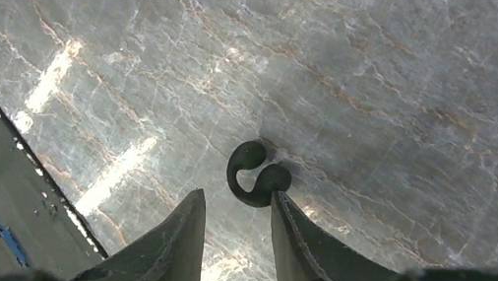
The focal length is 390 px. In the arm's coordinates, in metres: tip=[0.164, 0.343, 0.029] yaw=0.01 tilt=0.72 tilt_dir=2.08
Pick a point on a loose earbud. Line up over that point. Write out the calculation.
Loose earbud: pixel (257, 176)
Going straight down, the gripper lands at: (251, 186)
Error right in the picture: about 0.001 m
Error up in the picture: about 0.004 m
Picture right, in the arm's axes = (cos(yaw), sin(yaw)) = (cos(0.01), sin(0.01)) = (1.000, 0.010)
Picture up, in the arm's axes = (-sin(yaw), cos(yaw)) = (-0.010, 1.000)
Move = error right * picture right + error up * picture up = 0.001 * (1.000, 0.010) + 0.004 * (-0.010, 1.000) = (0.001, 0.004) m
Target = tip + move = (0.164, 0.343) + (0.001, 0.004) = (0.165, 0.347) m
Distance to move = sqrt(0.001^2 + 0.004^2) = 0.004 m
Already lined up (within 0.02 m)? 0.004 < 0.02, so yes
